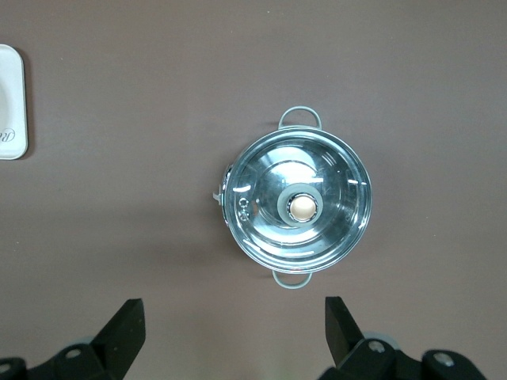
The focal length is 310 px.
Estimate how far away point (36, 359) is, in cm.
66.9
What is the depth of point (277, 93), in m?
0.612
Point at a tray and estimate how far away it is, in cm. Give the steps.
Position in the image: (9, 104)
Edges: (14, 49), (14, 159)
Size in pixels = 159 - 49 = 110 px
True size ≈ 21.4 cm
Depth = focal length * true size / size in pixels = 310 * 21.4 / 110 = 60.3 cm
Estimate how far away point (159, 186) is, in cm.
63.0
